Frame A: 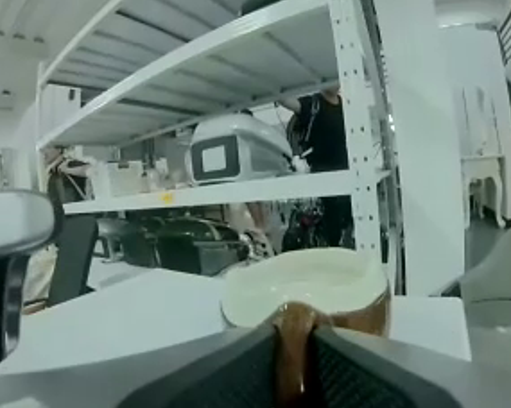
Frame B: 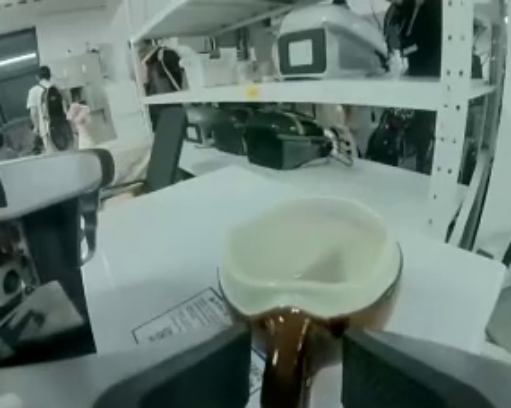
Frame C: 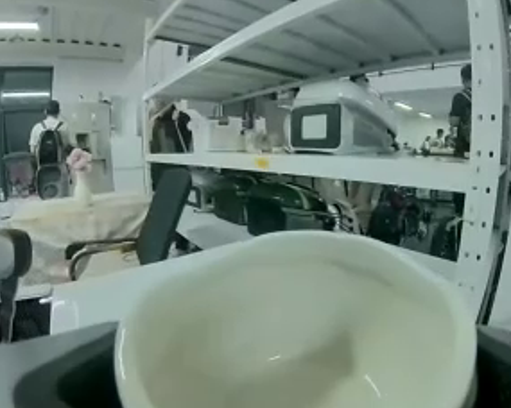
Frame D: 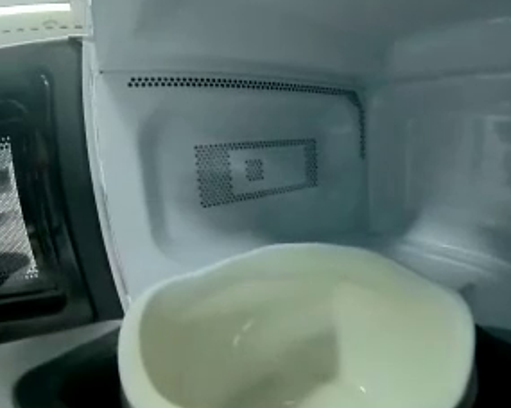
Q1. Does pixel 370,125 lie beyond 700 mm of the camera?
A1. no

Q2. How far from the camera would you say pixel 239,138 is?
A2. 239 mm

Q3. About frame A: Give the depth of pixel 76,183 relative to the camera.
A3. 1779 mm

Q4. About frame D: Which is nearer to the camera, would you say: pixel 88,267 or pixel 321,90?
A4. pixel 88,267

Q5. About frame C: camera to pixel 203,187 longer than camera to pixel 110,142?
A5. no

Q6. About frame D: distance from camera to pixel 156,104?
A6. 185 mm

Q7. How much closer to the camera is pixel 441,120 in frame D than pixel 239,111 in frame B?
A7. 1245 mm

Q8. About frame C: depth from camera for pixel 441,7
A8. 501 mm

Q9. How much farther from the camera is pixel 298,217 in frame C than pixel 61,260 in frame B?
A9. 943 mm

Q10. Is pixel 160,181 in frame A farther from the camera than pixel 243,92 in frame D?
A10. yes

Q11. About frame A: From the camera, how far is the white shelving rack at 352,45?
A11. 475 mm

